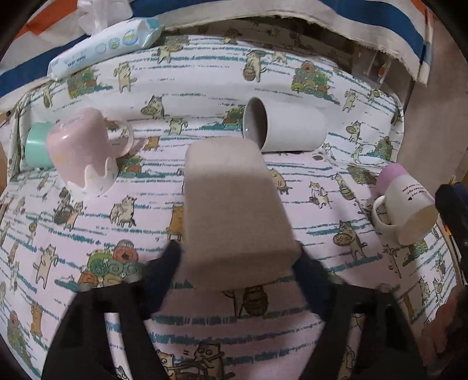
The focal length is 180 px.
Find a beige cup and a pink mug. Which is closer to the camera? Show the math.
Beige cup: pixel (234, 210), depth: about 9.8 cm
Pink mug: pixel (82, 152), depth: about 13.3 cm
Comparison: 9.8 < 13.3
Closer to the camera: beige cup
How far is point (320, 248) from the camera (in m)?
0.154
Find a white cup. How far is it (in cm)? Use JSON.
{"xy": [285, 129], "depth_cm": 21.1}
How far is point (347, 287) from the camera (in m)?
0.063
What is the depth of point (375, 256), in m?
0.144
